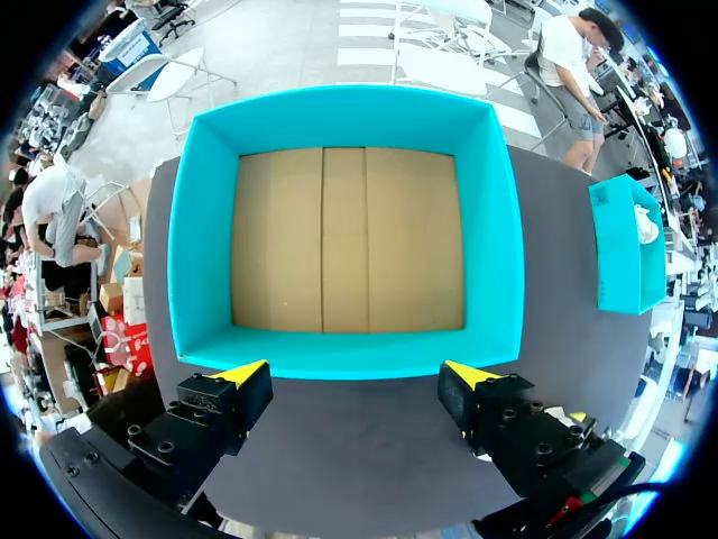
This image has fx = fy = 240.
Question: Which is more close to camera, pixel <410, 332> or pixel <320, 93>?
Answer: pixel <320, 93>

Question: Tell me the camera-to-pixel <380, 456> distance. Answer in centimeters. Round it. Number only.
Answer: 34

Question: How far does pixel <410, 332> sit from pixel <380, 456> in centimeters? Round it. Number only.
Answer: 25

